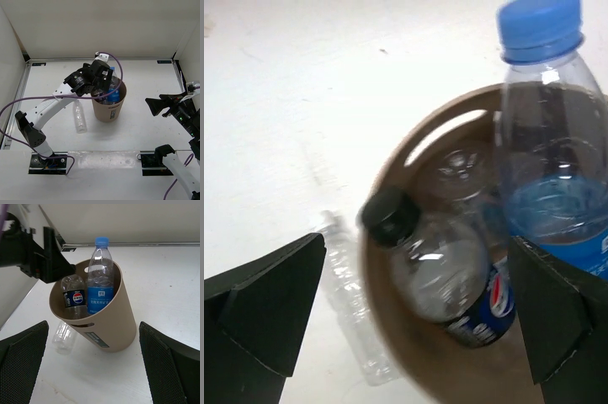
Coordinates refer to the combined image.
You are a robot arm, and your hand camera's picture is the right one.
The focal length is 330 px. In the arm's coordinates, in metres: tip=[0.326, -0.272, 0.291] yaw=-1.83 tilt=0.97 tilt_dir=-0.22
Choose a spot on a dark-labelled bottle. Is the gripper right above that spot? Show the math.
Dark-labelled bottle: pixel (449, 269)
Going straight down, the gripper lands at: (419, 241)
Offset right in the picture ≈ 0.016 m
Offset up in the picture ≈ -0.016 m
Picture right, in the arm's axes = (cos(yaw), sin(yaw)) = (cos(-1.83), sin(-1.83)) = (-0.256, -0.967)
Picture up, in the arm's axes = (-sin(yaw), cos(yaw)) = (0.967, -0.256)
Move = offset right × picture right + offset up × picture up = 0.016 × (-0.256, -0.967) + (-0.016) × (0.967, -0.256) = (-0.020, -0.011) m
New position = tip + move = (0.326, -0.272) + (-0.020, -0.011) = (0.306, -0.283) m
Distance to move = √((-0.020)² + (-0.011)²) = 0.023 m
Lined up (within 0.02 m)? 0.023 ≥ 0.02, so no
